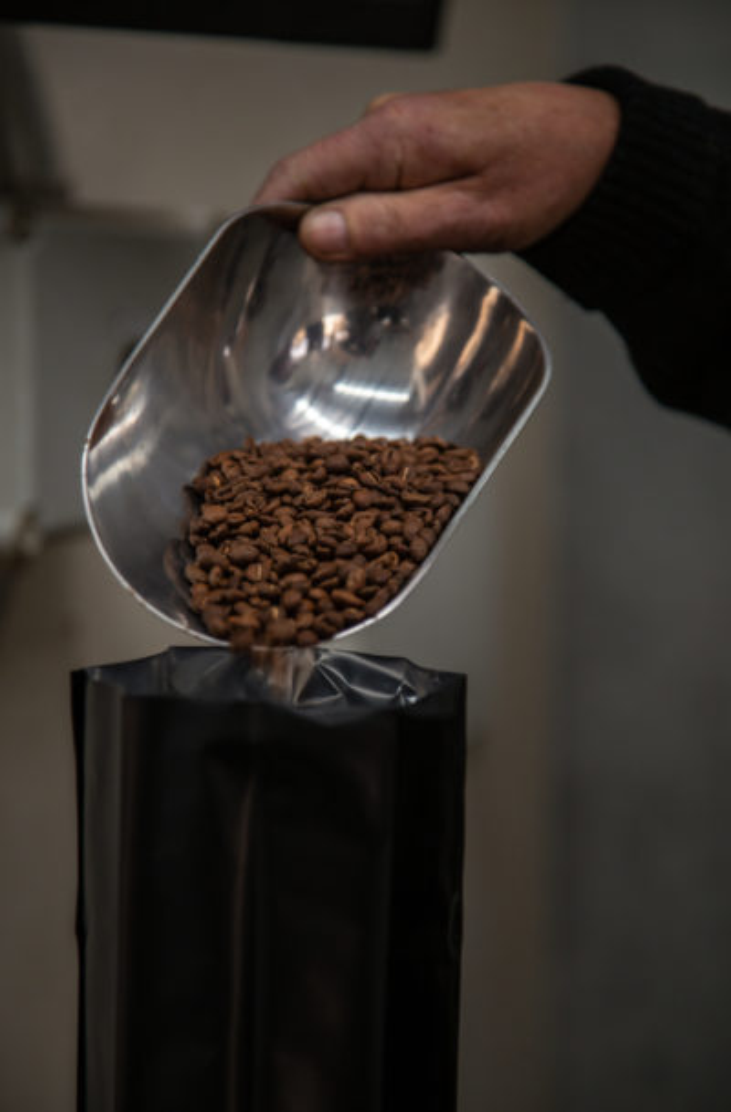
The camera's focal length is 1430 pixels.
Q1. Camera distance of the black foil bag at pixel [267, 882]?
A1. 17.9 inches.

Q2. Which lies at the greater depth: the spot at pixel [488, 230] or the spot at pixel [139, 848]?
A2. The spot at pixel [488, 230], I'd say.

Q3. Need depth of the spot at pixel [300, 649] from the camera.
A3. Looks like 18.8 inches.

Q4. Could you work out the distance between the spot at pixel [300, 649] and the black foil bag at pixel [267, 882]?
A4. I'd say 3.0 inches.

Q5. Tell me how far it is between the spot at pixel [139, 848] and the spot at pixel [395, 950].
A5. Estimated: 3.5 inches.

Q6. What depth does the camera see the spot at pixel [395, 950] at?
A6. The spot at pixel [395, 950] sits about 18.2 inches away.

